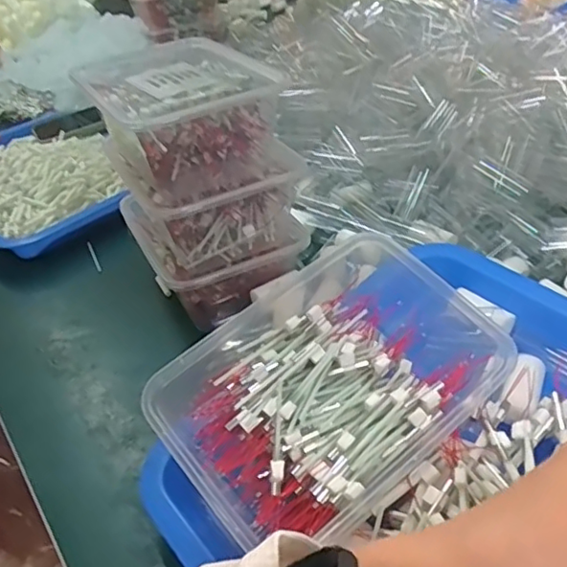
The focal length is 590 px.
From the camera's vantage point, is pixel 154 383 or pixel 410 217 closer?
pixel 154 383

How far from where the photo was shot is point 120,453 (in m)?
0.381

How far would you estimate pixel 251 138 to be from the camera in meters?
0.445

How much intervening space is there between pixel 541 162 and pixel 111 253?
0.409 m

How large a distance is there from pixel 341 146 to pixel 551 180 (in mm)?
207

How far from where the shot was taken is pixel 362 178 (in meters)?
0.609

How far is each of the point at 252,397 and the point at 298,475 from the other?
4.6cm

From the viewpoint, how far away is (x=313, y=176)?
60.0 centimetres

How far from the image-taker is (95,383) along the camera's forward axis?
1.440 feet

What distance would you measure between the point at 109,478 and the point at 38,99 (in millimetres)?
789

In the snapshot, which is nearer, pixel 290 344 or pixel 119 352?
pixel 290 344

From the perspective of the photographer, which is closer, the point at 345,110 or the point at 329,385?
the point at 329,385

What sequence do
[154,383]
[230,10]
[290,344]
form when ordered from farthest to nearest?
[230,10] → [290,344] → [154,383]

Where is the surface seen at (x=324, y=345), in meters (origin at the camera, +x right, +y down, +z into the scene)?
(0.022, 0.034, 0.325)

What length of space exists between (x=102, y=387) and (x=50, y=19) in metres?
0.995

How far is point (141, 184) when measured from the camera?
440 mm

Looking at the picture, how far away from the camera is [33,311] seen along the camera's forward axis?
512mm

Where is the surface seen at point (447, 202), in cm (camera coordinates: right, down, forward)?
(14.9, -7.3, 53.4)

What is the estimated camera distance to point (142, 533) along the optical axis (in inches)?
12.99

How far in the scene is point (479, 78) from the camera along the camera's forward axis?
598 mm

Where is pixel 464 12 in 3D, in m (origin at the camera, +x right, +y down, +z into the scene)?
(0.269, -0.402, 0.875)

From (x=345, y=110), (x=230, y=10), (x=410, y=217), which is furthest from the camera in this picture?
(x=230, y=10)
